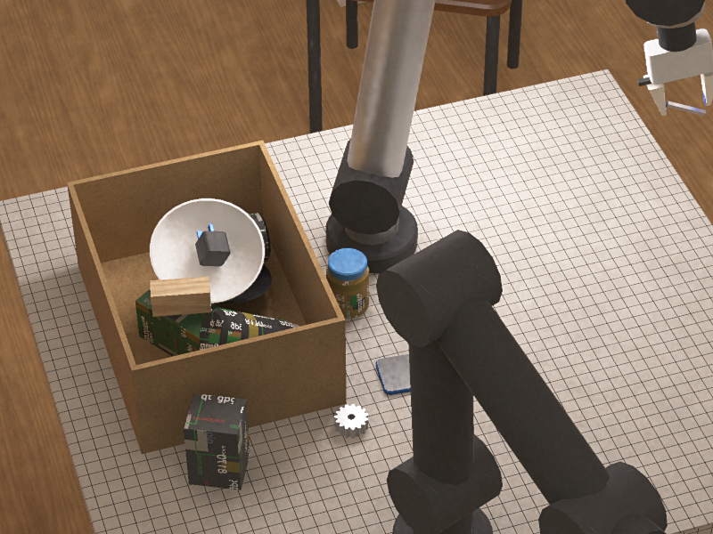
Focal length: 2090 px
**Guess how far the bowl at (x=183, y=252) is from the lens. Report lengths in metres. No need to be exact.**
Maybe 3.0m.

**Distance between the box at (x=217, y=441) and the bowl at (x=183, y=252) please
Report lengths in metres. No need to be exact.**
roughly 0.4m

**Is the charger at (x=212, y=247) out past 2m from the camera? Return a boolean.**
True

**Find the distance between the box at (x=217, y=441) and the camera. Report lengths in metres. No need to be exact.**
Depth: 2.8m.

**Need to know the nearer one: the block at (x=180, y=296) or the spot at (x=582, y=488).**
Going with the spot at (x=582, y=488).

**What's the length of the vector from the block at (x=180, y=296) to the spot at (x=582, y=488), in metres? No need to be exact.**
Somewhere around 0.8m.

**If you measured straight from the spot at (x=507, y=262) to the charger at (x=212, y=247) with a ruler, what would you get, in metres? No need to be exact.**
About 0.5m, straight-line.

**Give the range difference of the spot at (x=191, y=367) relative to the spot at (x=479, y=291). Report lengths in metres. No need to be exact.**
The spot at (x=191, y=367) is farther by 0.4m.

